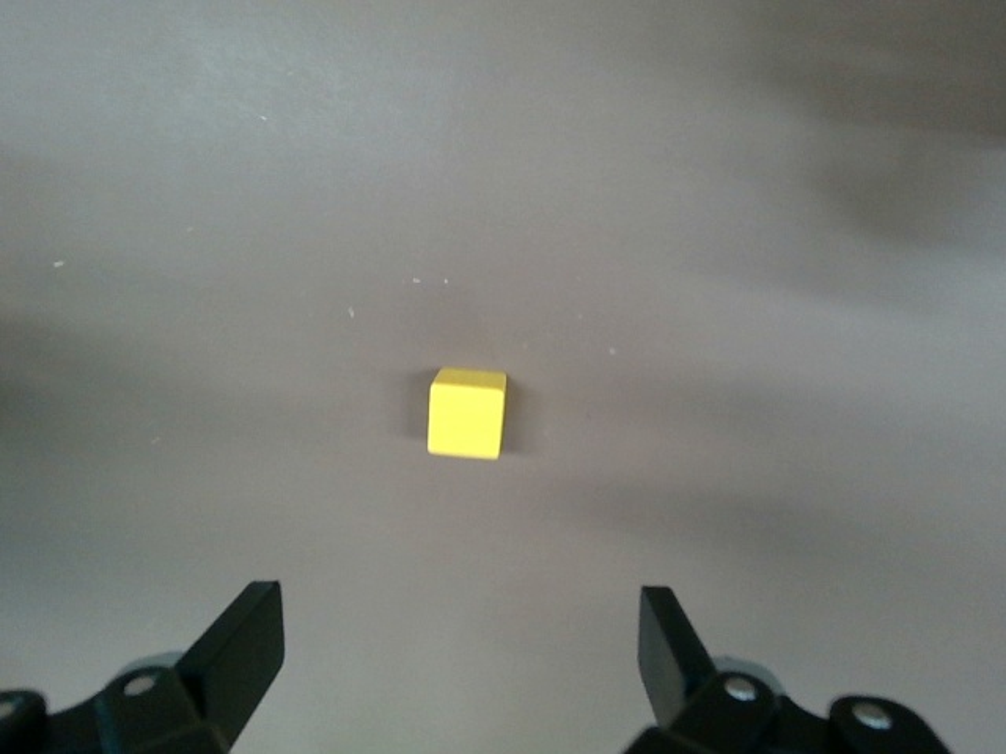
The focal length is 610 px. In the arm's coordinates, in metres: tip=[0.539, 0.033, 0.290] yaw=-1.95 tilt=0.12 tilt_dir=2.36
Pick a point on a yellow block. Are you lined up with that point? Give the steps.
Yellow block: pixel (466, 396)
Going straight down, the gripper lands at: (505, 379)
Offset right in the picture: about -0.025 m
Offset up in the picture: about -0.006 m
Picture right, in the arm's axes = (cos(yaw), sin(yaw)) = (cos(-1.95), sin(-1.95)) = (-0.370, -0.929)
Picture up, in the arm's axes = (-sin(yaw), cos(yaw)) = (0.929, -0.370)
Move = offset right * picture right + offset up * picture up = -0.025 * (-0.370, -0.929) + (-0.006) * (0.929, -0.370) = (0.004, 0.025) m
Goal = tip + move = (0.539, 0.033) + (0.004, 0.025) = (0.543, 0.058) m
Length of the move = sqrt(0.004^2 + 0.025^2) = 0.025 m
Lined up (within 0.02 m)? 0.025 >= 0.02, so no
